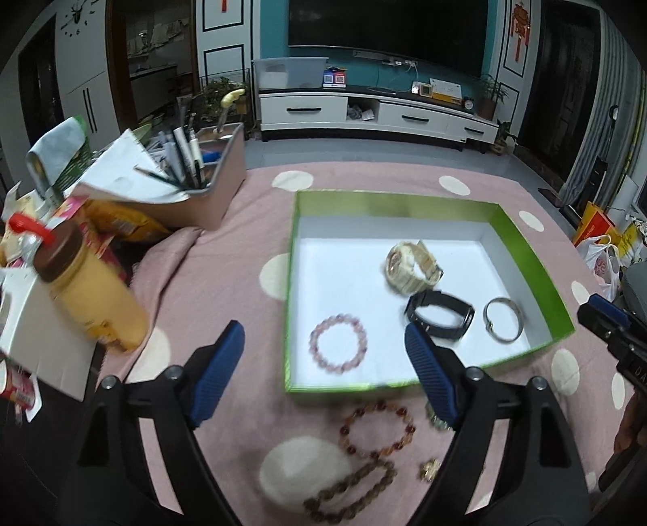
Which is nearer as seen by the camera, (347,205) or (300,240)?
(347,205)

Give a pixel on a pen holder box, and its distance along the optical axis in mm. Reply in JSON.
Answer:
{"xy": [194, 195], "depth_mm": 277}

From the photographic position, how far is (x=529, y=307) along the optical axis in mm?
218

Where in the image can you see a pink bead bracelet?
(339, 344)

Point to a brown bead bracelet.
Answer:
(350,492)

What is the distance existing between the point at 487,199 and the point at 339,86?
5.020 feet

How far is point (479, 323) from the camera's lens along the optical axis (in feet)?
0.769

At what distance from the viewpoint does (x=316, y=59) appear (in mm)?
1233

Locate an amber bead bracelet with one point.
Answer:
[378, 429]

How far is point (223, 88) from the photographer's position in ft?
4.431

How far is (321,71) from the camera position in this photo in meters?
1.325

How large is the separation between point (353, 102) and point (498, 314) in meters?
1.821

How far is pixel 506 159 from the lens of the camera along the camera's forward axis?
6.417 ft

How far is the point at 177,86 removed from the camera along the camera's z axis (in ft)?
8.054

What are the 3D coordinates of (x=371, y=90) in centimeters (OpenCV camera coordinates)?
(35.8, -123.6, 152.7)

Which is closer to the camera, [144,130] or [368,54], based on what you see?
[144,130]

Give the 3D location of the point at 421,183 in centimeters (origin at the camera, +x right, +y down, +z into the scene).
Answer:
(18.9, -14.1, 43.9)

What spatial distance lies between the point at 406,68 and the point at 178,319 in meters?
2.228

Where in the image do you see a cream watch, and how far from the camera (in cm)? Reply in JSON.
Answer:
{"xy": [411, 265], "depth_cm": 24.2}

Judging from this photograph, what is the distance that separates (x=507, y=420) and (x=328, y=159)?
154.3 cm

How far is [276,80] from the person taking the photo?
4.388ft

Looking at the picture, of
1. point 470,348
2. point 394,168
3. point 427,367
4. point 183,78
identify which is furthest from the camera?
point 183,78

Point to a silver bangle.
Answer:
(504, 320)
